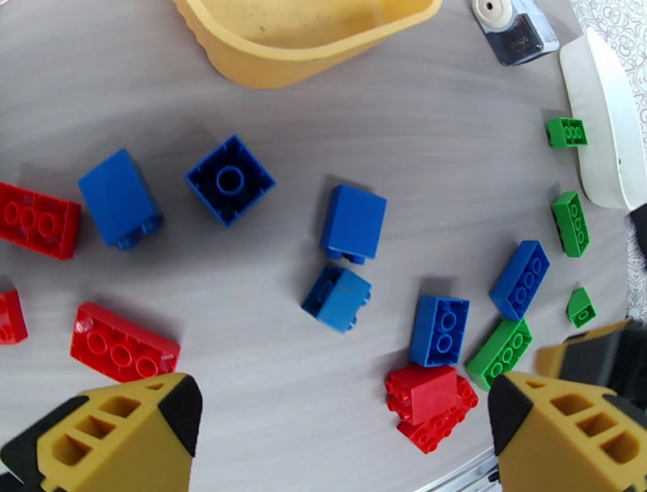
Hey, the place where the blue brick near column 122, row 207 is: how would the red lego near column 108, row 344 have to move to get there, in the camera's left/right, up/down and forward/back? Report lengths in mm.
18 millimeters right, 71 millimeters up and 4 millimeters back
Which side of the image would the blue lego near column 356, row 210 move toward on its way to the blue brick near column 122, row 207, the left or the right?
left
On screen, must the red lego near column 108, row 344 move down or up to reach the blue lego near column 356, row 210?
up
